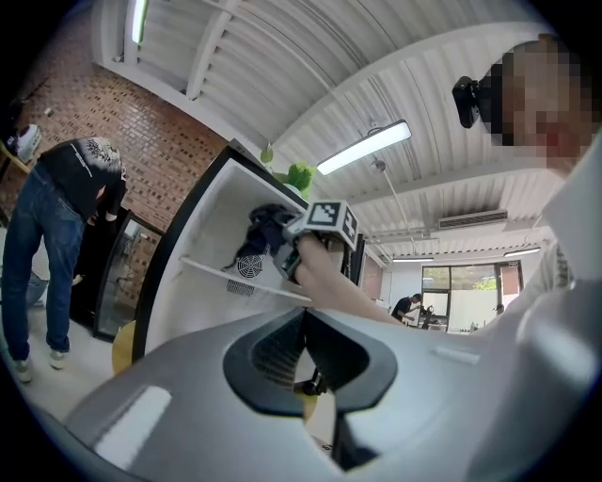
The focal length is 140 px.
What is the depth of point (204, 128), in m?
1.32
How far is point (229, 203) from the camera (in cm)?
37.2
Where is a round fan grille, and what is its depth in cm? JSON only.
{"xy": [249, 266], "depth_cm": 42.6}
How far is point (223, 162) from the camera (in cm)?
22.1
